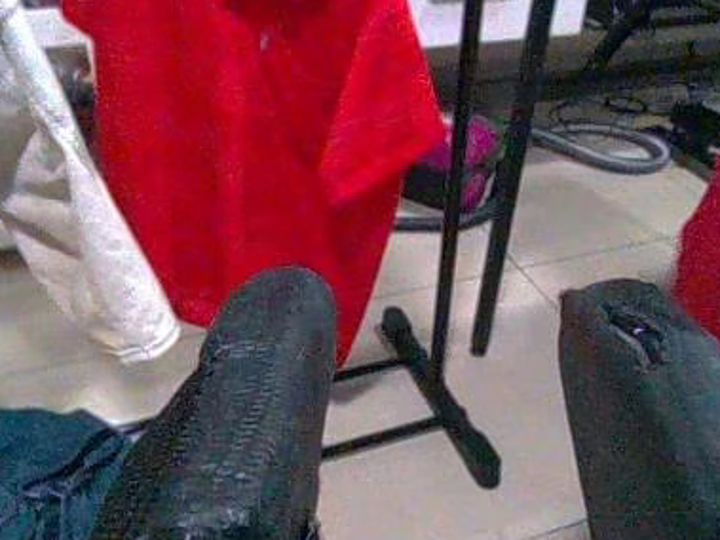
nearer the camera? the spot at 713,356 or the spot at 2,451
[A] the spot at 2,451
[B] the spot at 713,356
[B] the spot at 713,356

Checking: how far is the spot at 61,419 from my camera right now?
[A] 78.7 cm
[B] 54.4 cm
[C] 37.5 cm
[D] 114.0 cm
[D] 114.0 cm

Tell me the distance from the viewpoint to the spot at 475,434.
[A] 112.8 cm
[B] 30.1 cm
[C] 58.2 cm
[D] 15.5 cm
[A] 112.8 cm

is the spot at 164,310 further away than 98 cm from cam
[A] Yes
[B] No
[B] No

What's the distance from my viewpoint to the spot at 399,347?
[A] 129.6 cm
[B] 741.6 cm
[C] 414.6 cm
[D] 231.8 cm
[A] 129.6 cm

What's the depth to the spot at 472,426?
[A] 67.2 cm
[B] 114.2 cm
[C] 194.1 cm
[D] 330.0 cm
[B] 114.2 cm

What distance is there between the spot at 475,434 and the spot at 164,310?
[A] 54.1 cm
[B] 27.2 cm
[A] 54.1 cm

